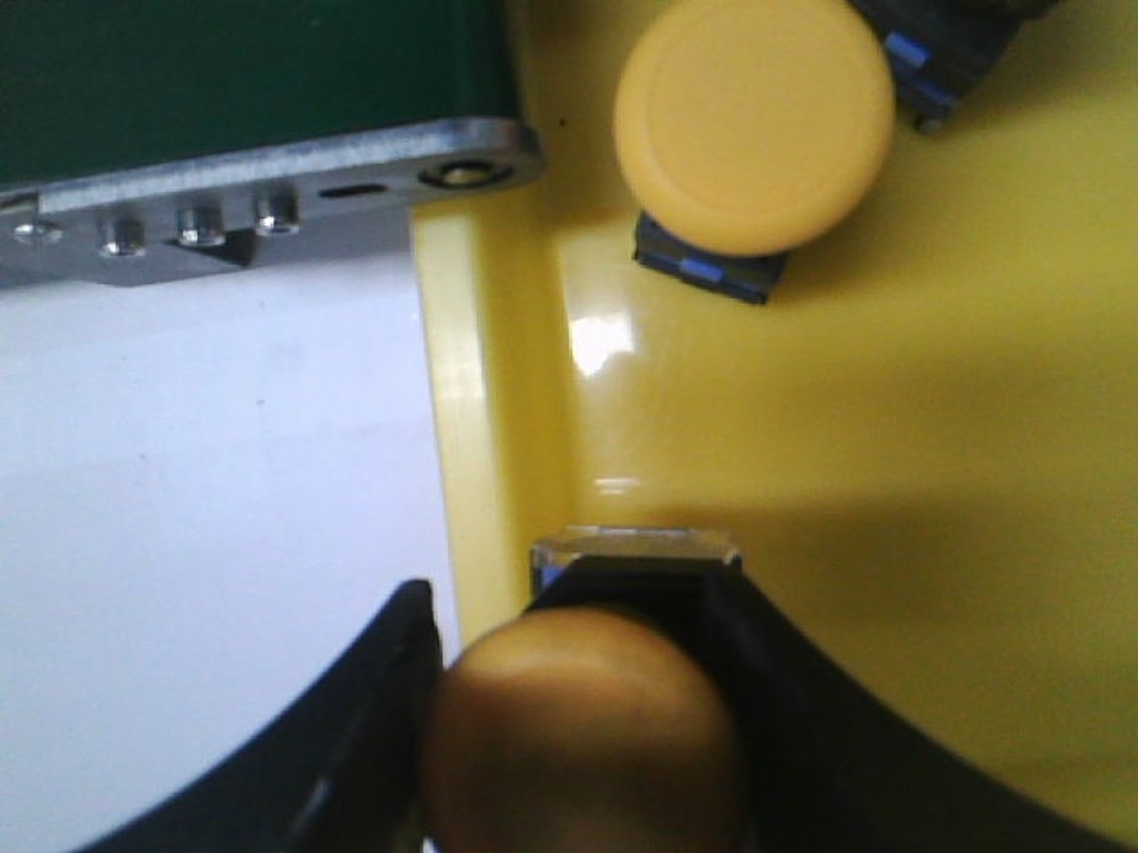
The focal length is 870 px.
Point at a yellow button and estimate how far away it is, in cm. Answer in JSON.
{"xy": [753, 128], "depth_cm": 12.4}
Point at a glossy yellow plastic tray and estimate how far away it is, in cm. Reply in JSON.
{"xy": [907, 434], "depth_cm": 19.5}
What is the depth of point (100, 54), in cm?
14.5
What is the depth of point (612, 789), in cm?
9.0
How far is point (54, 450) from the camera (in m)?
0.22
